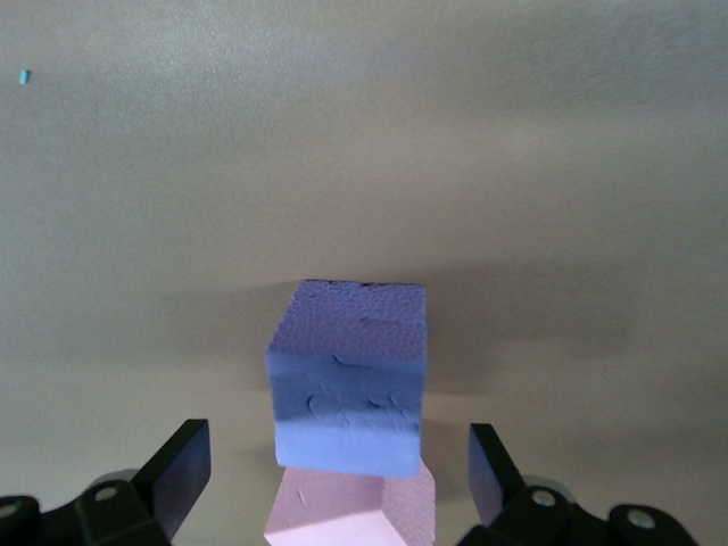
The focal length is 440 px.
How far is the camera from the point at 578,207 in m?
0.180

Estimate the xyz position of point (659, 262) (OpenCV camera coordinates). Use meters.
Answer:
(0.124, -0.007, 0.187)

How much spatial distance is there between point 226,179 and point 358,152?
59 millimetres

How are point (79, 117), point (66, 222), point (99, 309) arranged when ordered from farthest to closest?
point (99, 309) > point (66, 222) > point (79, 117)

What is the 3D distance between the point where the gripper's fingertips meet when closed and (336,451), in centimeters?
1.3

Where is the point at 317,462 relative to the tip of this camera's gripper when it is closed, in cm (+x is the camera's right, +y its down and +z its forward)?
(-1.0, 1.3, 1.5)

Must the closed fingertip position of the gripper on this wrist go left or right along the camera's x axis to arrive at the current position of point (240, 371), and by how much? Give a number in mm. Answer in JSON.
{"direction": "left", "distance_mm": 59}

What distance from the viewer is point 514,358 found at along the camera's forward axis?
21.7 centimetres

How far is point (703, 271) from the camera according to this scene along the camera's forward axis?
0.610 feet

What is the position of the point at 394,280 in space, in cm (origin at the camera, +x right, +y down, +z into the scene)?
(1.2, 0.1, 20.4)

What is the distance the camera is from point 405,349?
6.27 inches

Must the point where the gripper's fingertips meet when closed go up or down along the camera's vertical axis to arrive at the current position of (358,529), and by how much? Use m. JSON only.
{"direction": "down", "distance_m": 0.052}

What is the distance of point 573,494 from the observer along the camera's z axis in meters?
0.256

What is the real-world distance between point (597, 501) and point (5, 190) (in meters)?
0.353

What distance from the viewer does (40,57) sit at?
17.5 centimetres

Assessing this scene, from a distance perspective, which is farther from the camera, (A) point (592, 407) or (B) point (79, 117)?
(A) point (592, 407)

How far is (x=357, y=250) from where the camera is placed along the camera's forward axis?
0.200 meters

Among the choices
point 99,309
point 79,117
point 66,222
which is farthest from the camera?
point 99,309

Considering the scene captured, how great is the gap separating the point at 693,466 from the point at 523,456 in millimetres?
89

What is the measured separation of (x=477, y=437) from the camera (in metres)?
0.139

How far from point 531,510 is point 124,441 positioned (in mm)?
265

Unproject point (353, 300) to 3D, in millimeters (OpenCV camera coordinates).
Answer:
(-6, 10, 192)

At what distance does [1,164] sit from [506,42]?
22.2 cm

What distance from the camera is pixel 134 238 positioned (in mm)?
208

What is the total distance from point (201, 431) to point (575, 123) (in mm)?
174

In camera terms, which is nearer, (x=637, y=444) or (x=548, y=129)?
(x=548, y=129)
